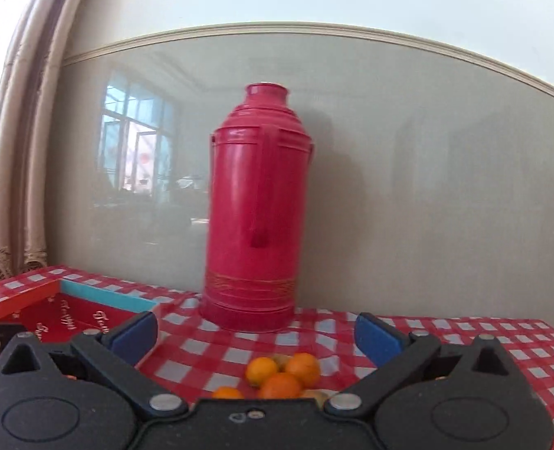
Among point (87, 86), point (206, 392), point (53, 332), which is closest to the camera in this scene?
point (206, 392)

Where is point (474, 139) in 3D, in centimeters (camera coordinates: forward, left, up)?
(50.8, -40.1, 17.7)

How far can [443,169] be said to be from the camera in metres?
0.52

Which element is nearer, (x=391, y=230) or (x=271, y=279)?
(x=271, y=279)

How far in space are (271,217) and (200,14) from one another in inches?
21.27

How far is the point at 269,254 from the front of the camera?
1.364ft

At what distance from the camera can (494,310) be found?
516mm

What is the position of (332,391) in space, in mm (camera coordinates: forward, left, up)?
(282, -60, -172)

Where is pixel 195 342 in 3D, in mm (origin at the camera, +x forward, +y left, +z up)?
(366, 104, -151)

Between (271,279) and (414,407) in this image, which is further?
(271,279)

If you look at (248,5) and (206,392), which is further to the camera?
(248,5)

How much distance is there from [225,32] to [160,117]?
234mm

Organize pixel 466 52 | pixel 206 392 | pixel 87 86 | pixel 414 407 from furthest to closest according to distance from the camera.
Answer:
pixel 87 86
pixel 466 52
pixel 206 392
pixel 414 407

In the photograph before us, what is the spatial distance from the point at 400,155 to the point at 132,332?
1.790 feet

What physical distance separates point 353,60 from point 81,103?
637 mm

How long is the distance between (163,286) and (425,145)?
600 mm

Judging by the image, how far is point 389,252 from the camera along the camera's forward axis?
0.54 metres

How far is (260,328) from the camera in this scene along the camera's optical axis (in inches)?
16.46

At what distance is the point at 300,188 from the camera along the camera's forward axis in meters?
0.44

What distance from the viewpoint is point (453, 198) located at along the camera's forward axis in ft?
1.71

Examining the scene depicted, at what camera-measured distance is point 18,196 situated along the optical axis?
0.54 meters

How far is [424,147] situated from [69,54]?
0.93m

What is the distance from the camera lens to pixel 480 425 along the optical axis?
40 mm
